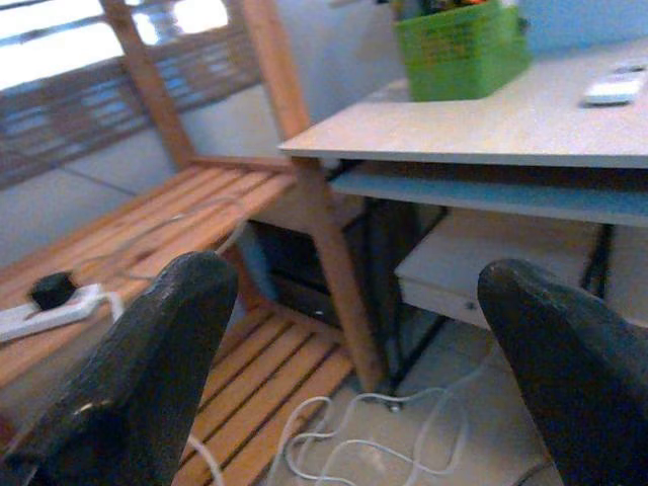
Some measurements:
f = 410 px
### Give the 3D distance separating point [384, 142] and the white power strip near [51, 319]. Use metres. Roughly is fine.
0.48 metres

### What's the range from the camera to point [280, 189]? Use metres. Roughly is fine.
0.72 metres

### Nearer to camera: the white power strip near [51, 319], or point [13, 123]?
the white power strip near [51, 319]

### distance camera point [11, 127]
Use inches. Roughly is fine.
31 inches

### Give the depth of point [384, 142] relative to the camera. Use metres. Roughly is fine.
0.55 metres

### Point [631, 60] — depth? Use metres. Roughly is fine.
0.55 metres

